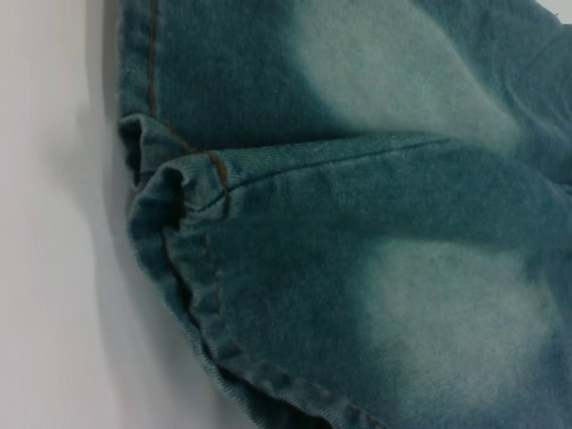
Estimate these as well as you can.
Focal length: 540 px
In camera coordinates, pixel <522, 307> has a depth of 31.0 centimeters.
Going straight from pixel <542, 396> to pixel <183, 408> covers 22.4 centimeters.
Pixel <397, 243> and pixel <276, 273> are 6.7 centimeters apart.
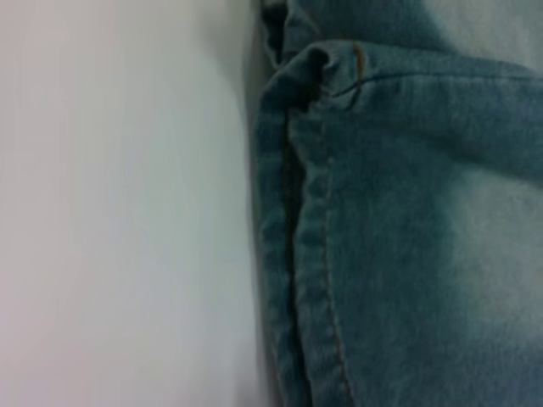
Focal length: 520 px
In camera coordinates, pixel <181, 207> has a depth of 15.7 centimeters.
Going straight from pixel <181, 207> to pixel <519, 250> covers 18.8 centimeters.
Pixel <424, 164> and pixel <42, 240> are 14.9 centimeters apart.
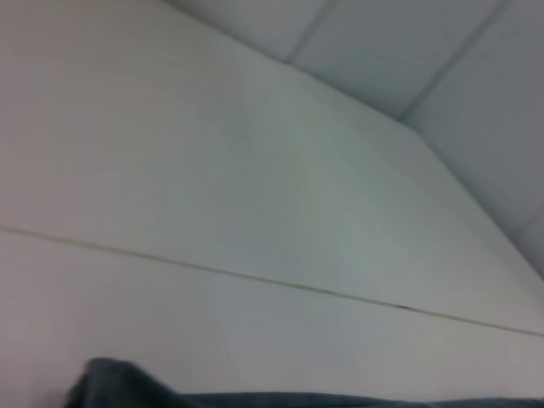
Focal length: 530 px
In camera coordinates, pixel <366, 394> has a depth of 37.8 centimeters.
Going straight from pixel <262, 219> to pixel <225, 86> covers 25.7 centimeters.
Pixel <113, 231> and pixel <314, 9> are 65.7 centimeters apart.
